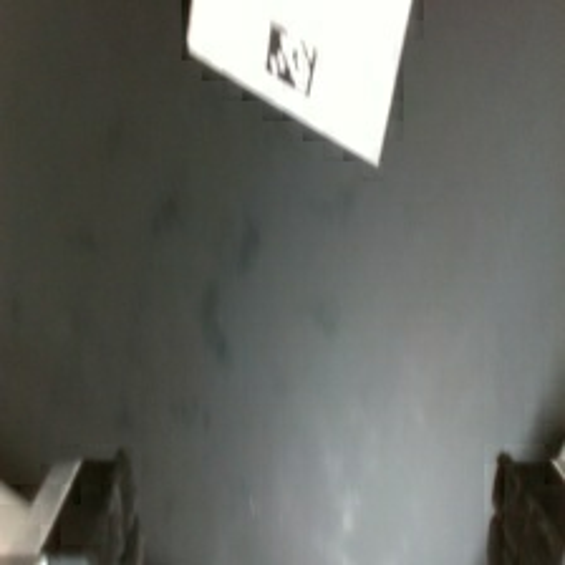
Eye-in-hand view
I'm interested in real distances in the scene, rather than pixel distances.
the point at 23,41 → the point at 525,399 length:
256 millimeters.
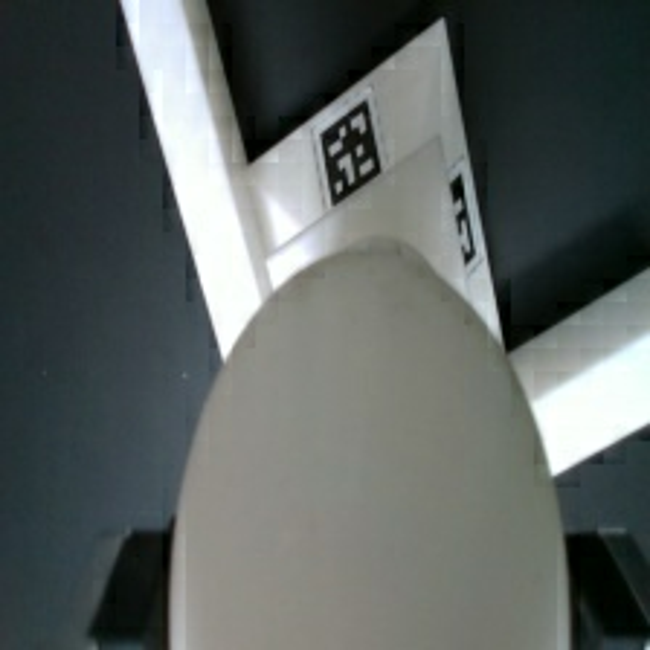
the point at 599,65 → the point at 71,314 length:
236 millimeters.
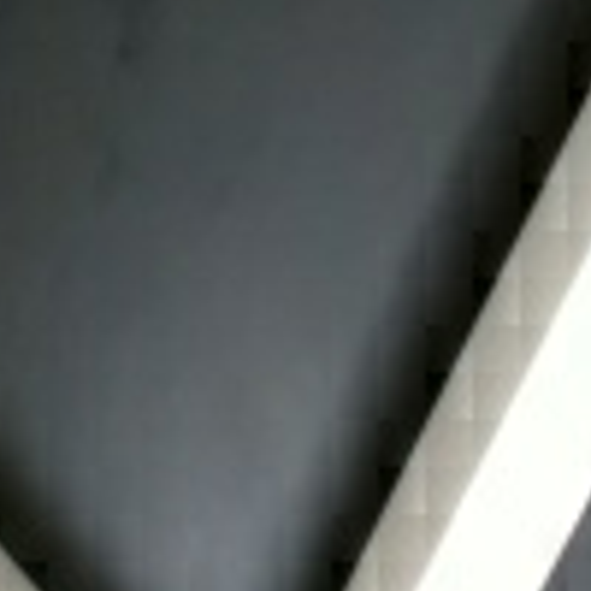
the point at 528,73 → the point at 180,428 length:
91 millimeters.
